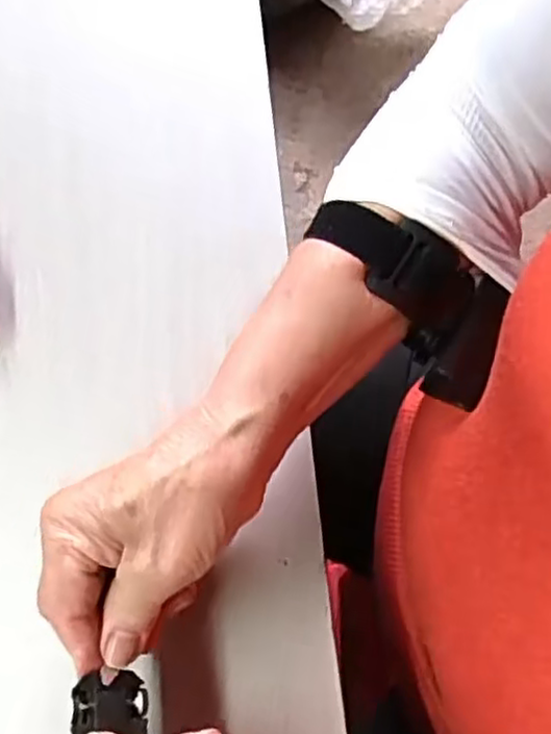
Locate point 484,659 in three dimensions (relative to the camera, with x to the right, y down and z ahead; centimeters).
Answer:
(7.8, 10.8, 26.8)

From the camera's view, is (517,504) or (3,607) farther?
(3,607)

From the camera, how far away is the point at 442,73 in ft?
1.078

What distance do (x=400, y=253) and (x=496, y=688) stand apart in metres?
0.173

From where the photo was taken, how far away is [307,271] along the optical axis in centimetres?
31.0

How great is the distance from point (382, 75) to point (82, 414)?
4.050 feet

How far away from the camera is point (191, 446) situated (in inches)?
11.36

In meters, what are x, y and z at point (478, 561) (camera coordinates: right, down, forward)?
(0.075, 0.072, 0.269)

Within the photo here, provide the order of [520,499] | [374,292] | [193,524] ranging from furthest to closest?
[374,292], [193,524], [520,499]

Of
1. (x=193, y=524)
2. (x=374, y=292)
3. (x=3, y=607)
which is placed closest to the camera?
(x=193, y=524)

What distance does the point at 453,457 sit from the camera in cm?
29.4

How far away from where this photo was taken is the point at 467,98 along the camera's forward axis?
1.038ft

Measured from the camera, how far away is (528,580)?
0.776 ft

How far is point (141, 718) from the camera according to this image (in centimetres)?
29.9

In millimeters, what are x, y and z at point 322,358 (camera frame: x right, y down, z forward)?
(20, -3, 307)

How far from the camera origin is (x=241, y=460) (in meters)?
0.291

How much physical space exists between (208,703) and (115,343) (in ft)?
0.633

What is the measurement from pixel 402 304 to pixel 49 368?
202 millimetres

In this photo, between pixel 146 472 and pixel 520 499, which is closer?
pixel 520 499

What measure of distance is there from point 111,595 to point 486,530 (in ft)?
0.496

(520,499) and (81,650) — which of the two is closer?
(520,499)

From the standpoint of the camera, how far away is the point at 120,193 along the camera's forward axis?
439 millimetres

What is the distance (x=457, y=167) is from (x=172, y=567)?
20.3 centimetres
